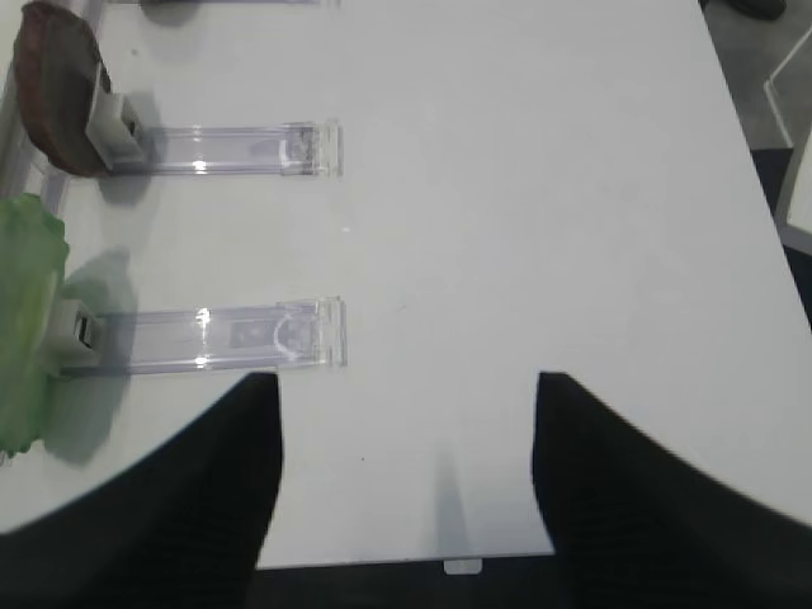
required lateral move for the lettuce seen at column 26, row 317: Left.
required lateral move for the spare meat patty seen at column 58, row 83: Left.
Up/down (gripper camera) from the tool axis to the spare meat patty seen at column 58, row 83: Up.
axial distance tip to the lettuce seen at column 26, row 317: 15.2 centimeters.
the spare meat patty seen at column 58, row 83 forward offset from the jaw tips along the tool axis: 22.8 centimeters.
